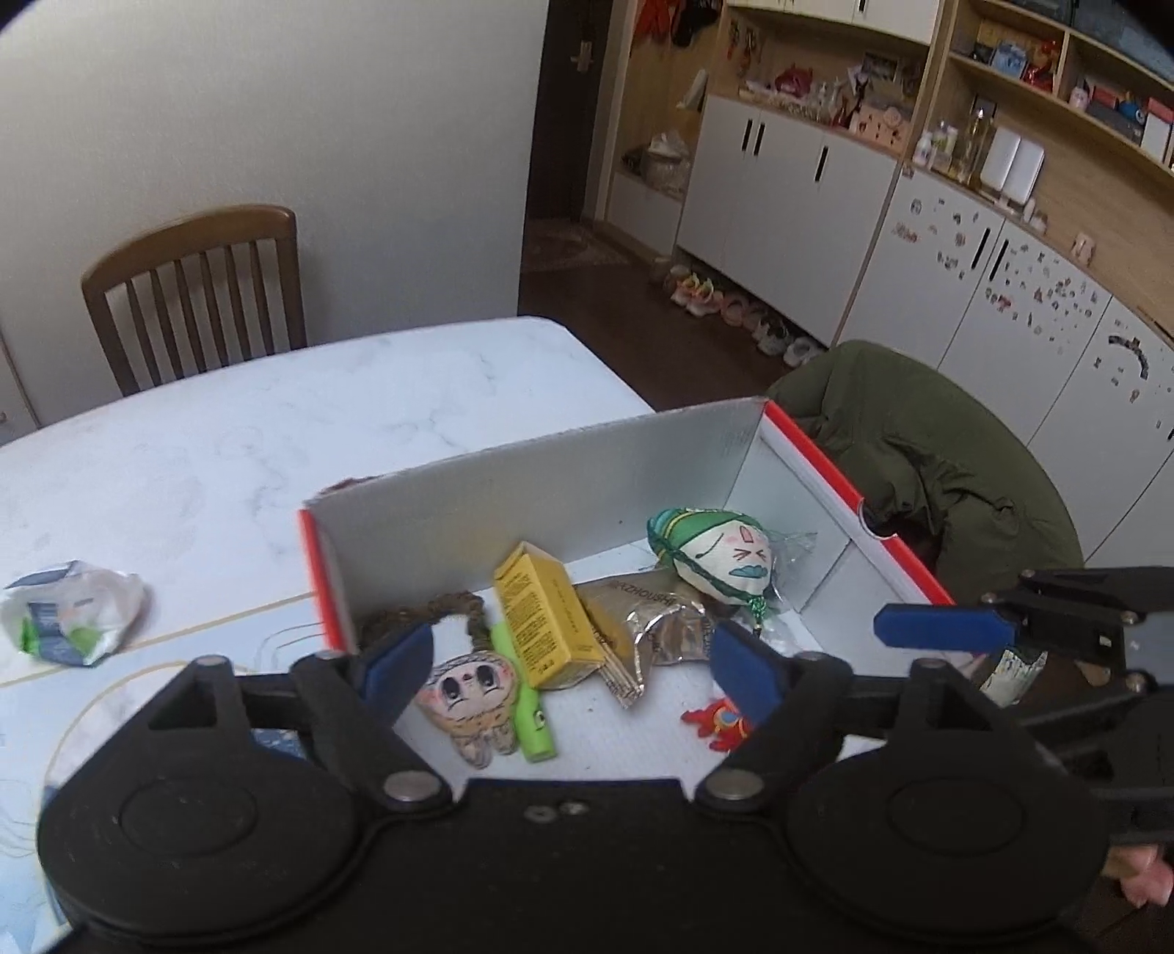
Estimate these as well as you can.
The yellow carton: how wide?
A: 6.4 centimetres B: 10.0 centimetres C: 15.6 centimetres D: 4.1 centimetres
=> D
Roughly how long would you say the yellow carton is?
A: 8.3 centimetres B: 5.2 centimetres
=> A
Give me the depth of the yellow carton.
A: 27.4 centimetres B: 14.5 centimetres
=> A
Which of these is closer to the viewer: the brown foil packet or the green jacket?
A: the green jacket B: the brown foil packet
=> B
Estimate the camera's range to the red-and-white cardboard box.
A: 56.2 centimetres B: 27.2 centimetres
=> B
